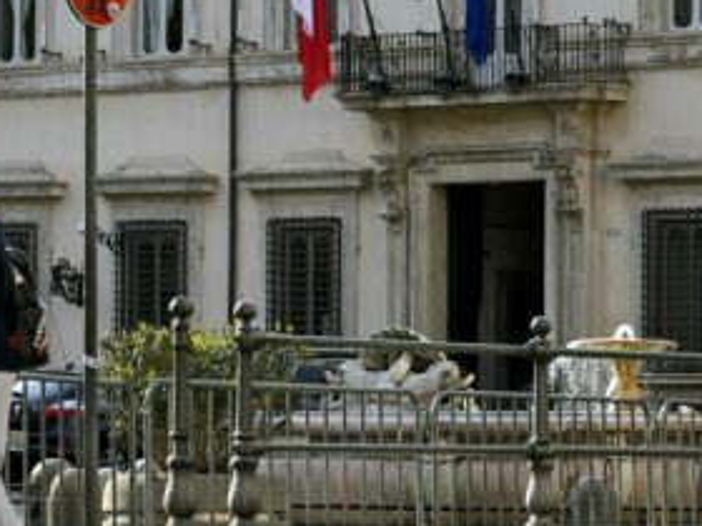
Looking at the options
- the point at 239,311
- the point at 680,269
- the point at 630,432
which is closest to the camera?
the point at 239,311

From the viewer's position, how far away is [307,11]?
44.9m

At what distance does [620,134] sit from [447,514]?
1076 inches

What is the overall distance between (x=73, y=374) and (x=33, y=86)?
3264 centimetres

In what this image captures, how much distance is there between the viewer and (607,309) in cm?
4711

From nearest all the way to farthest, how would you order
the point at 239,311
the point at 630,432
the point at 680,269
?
the point at 239,311, the point at 630,432, the point at 680,269

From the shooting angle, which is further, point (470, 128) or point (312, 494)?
point (470, 128)

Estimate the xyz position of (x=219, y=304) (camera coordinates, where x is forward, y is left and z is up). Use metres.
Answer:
(49.86, 1.70, -0.53)

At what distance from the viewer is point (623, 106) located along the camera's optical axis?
46.9 metres

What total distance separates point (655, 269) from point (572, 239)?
1.09 m

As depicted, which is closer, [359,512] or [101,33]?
[359,512]

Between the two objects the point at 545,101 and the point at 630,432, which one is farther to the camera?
the point at 545,101

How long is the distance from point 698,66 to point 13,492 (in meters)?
27.0

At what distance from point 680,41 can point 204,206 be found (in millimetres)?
7309

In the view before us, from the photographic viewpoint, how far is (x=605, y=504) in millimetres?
20986

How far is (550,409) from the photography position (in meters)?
19.5

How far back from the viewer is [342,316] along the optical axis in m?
49.0

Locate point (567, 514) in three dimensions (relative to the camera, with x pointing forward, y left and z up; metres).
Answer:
(21.13, -1.19, -1.38)

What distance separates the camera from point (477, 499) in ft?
66.7

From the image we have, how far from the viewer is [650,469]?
21227 mm

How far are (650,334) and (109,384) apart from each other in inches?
1085

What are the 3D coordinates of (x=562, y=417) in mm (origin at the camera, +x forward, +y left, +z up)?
(20305, -1118, -814)

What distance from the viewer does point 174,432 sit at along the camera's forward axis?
55.9ft
